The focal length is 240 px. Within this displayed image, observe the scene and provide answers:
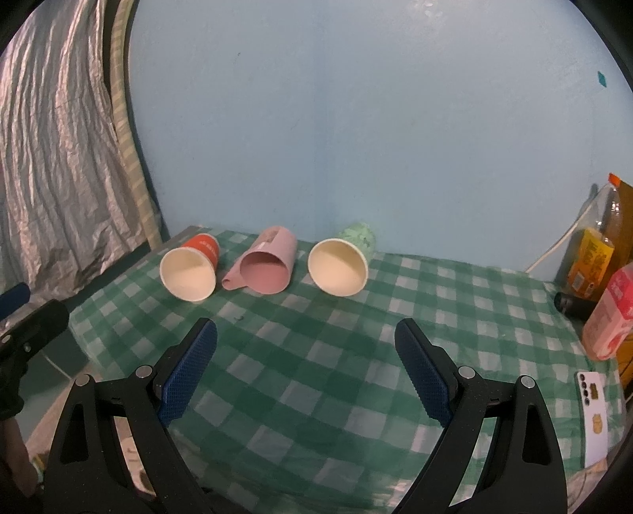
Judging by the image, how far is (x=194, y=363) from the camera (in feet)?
0.267

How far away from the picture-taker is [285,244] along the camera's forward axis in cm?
35.9

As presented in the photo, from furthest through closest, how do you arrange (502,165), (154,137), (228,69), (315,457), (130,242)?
(130,242)
(154,137)
(228,69)
(502,165)
(315,457)

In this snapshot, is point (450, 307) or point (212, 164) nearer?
point (450, 307)

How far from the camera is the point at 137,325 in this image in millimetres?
293

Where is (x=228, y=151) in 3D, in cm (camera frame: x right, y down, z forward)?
(-16.3, -22.4, 45.6)

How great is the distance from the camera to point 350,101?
1.095ft

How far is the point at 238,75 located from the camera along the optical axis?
36.1 cm

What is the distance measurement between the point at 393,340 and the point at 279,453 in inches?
7.37

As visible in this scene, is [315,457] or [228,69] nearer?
[315,457]

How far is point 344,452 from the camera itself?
0.167 metres

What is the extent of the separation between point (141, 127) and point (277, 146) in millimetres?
450

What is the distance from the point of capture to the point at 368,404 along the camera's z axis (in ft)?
0.688

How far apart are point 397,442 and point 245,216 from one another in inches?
19.54

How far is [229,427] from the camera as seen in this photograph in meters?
0.187

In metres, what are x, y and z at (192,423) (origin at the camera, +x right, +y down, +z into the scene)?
(-0.116, 0.166, 0.185)

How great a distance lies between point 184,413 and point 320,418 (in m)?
0.140
